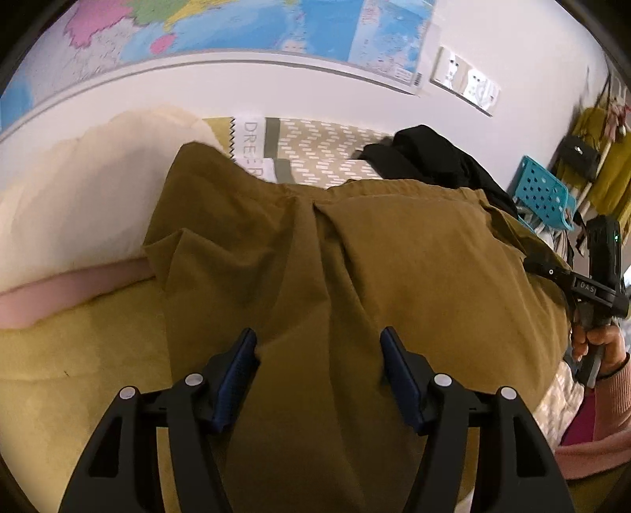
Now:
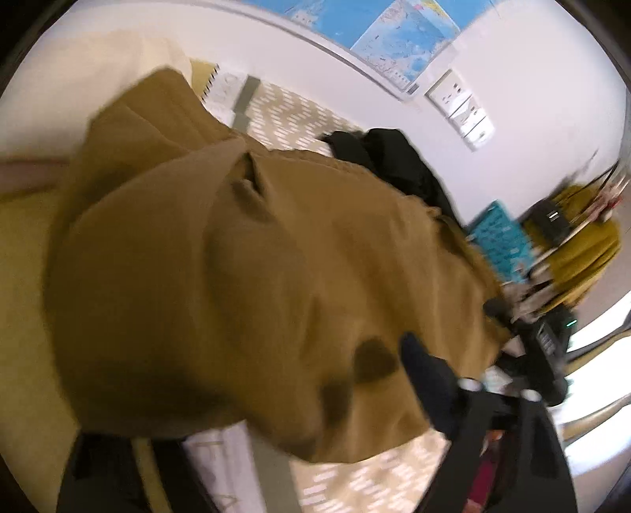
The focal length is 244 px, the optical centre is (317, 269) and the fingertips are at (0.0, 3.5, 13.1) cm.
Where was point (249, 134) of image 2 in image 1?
[298, 179]
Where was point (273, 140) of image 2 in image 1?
[319, 175]
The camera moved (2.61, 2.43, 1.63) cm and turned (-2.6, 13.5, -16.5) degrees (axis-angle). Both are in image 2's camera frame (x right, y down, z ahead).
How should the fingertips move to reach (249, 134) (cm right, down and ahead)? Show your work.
Same point in image 1: (298, 179)
Lens distortion: too large to triangulate
Estimated depth ≈ 25.1 cm
Right of the camera ≈ -8.0 cm
Down from the camera ≈ -16.2 cm
From the fingertips = (right, down, depth) - fingertips = (-8.0, -16.2, 25.1) - (0.0, 3.5, 13.1) = (-8.0, -19.7, 12.0) cm
Between the fingers? no
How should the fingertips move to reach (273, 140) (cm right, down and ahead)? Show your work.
Same point in image 1: (319, 175)
Lens distortion: too large to triangulate
Estimated depth ≈ 26.9 cm
Right of the camera ≈ -5.5 cm
Down from the camera ≈ -16.0 cm
From the fingertips = (right, down, depth) - fingertips = (-5.5, -16.0, 26.9) - (0.0, 3.5, 13.1) = (-5.5, -19.5, 13.8) cm
Between the fingers? no
